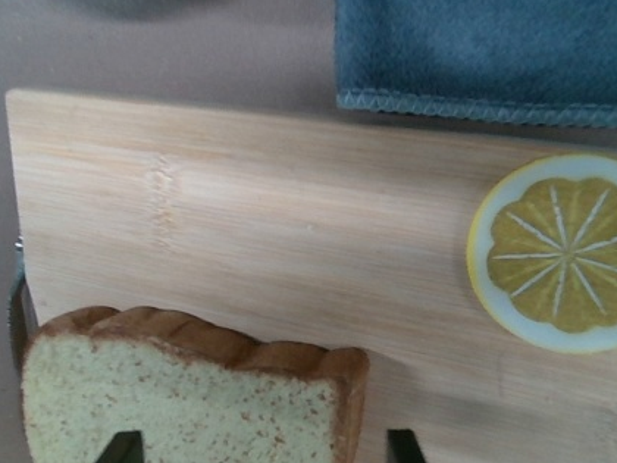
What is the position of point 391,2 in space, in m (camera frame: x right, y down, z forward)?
(0.024, -0.066, 0.166)

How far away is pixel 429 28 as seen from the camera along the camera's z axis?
16.6 cm

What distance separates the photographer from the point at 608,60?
0.15 metres

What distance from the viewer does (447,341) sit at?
184mm

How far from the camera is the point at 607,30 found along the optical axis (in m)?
0.15

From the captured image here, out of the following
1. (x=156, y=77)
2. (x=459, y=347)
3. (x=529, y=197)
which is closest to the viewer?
(x=529, y=197)

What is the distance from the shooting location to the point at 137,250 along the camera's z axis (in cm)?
21.7

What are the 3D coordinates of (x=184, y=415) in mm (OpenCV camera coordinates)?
(-46, 69, 210)

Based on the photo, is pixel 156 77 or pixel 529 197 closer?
pixel 529 197

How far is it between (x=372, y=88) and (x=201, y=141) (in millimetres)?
61

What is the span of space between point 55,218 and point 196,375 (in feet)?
0.28

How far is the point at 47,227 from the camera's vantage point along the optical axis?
8.99 inches

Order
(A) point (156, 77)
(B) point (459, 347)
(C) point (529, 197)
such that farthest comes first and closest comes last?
(A) point (156, 77), (B) point (459, 347), (C) point (529, 197)

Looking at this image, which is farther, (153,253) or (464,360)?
(153,253)

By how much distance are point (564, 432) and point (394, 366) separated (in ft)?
0.19

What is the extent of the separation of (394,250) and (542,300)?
1.83 inches

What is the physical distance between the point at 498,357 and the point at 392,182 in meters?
0.07

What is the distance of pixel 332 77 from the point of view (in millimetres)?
183

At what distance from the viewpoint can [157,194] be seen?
8.11 inches

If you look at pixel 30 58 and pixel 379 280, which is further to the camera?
pixel 30 58

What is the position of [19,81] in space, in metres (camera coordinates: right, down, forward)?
(-0.115, -0.060, 0.225)

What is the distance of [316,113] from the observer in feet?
0.61

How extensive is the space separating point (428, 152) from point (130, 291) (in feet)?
0.42
